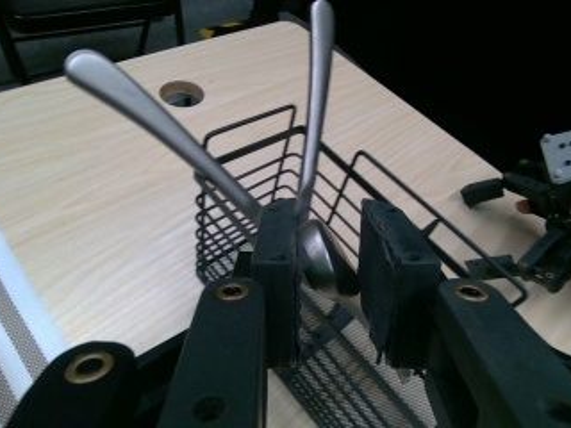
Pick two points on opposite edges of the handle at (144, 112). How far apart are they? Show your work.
True size ≈ 10.3 cm
Edge pixels: (70, 55), (251, 194)
Size in the image = √((251 − 70)² + (194 − 55)²) = 228 px
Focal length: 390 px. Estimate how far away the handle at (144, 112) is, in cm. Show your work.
Depth = focal length × true size / size in the image = 390 × 10.3 / 228 = 17.6 cm
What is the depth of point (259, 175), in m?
0.39
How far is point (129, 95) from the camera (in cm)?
17.2
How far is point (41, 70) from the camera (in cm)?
130.3
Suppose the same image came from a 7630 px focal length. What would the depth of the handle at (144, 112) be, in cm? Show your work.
Depth = focal length × true size / size in the image = 7630 × 10.3 / 228 = 344.7 cm
